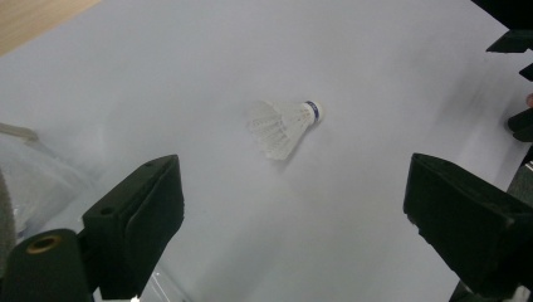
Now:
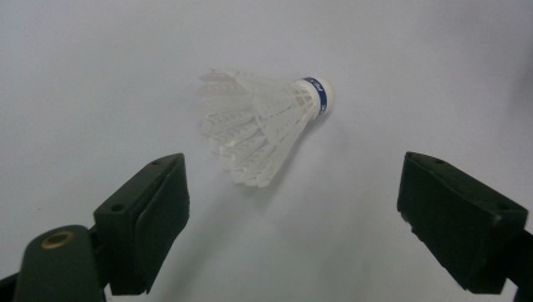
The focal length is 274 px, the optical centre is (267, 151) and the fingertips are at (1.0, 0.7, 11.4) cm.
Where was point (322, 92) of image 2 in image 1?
[316, 110]
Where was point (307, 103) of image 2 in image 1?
[307, 117]
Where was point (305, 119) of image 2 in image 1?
[306, 124]
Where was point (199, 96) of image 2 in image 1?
[246, 109]
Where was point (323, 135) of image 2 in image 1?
[317, 134]
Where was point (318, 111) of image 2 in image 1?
[313, 120]
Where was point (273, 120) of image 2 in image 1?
[290, 126]
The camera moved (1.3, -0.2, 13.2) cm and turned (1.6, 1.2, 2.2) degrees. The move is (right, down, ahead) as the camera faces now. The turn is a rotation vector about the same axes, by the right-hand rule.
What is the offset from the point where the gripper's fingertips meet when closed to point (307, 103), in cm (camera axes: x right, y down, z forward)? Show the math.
Match in image 1: (307, 117)
Lens distortion: small
Corrected for the turn = (307, 117) rotated by (-1.6, -1.2, -2.2) degrees = (300, 123)
Disparity in y = 123 - 103 = 20 px
Pixels from centre = 123 - 151 = -28 px
Depth = (focal length * move down - pixels from centre * move ahead) / disparity = (274 * (-0.2) - (-28) * 13.2) / 20 = (-54.8 - (-369.6)) / 20 = 314.8 / 20 = 15.7 cm
Right of the camera = (x - centre x) * depth / focal length = (307 - 267) * 15.7 / 274 = 2.3 cm
Down from the camera = (y - centre y) * depth / focal length = (103 - 151) * 15.7 / 274 = -2.8 cm
Offset = (right, down, depth) - fingertips = (2.3, -2.8, 15.7) - (1.0, 0.7, 11.4) = (1.3, -3.5, 4.3) cm
Between the fingers? no
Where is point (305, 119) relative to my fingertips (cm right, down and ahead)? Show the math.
Match in image 1: (306, 124)
Lens distortion: small, but the point shifts too little to triangulate reliably
Estimated depth: about 15.1 cm
Right of the camera = (x - centre x) * depth / focal length = (305 - 267) * 15.1 / 274 = 2.1 cm
Down from the camera = (y - centre y) * depth / focal length = (119 - 151) * 15.1 / 274 = -1.8 cm
Offset = (right, down, depth) - fingertips = (2.1, -1.8, 15.1) - (1.0, 0.7, 11.4) = (1.1, -2.5, 3.7) cm
Between the fingers? no
